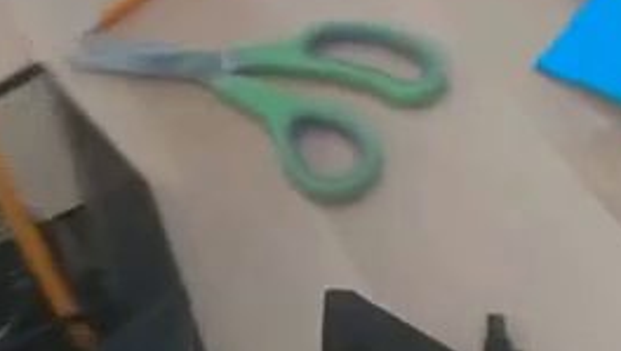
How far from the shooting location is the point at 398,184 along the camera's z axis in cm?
33.0

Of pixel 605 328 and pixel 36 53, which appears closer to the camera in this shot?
pixel 605 328

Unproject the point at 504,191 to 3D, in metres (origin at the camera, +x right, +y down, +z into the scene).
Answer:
(0.076, 0.007, 0.319)

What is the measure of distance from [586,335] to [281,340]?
0.112 metres

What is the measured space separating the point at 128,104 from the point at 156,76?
21 millimetres

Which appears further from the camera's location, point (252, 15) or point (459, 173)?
point (252, 15)

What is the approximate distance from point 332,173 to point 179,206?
0.234ft

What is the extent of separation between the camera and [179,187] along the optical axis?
1.154ft

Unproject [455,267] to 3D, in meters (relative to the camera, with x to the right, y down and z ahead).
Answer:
(0.055, 0.036, 0.308)

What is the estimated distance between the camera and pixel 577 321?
290mm

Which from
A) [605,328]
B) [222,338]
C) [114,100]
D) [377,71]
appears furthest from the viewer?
[114,100]

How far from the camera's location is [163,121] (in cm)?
37.2

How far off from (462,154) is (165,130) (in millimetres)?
139

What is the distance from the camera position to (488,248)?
1.014ft

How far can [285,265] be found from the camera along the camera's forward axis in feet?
1.058

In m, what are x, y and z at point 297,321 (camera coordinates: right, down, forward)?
(-0.006, 0.059, 0.310)

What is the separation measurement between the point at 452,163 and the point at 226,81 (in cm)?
11.3

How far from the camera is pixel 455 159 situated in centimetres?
33.0

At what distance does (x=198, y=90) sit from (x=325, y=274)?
118 mm

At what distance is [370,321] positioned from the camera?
9.2 cm

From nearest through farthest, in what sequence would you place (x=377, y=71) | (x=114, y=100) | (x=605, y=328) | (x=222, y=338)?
(x=605, y=328)
(x=222, y=338)
(x=377, y=71)
(x=114, y=100)

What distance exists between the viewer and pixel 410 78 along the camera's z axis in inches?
13.93

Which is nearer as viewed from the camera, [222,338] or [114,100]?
[222,338]
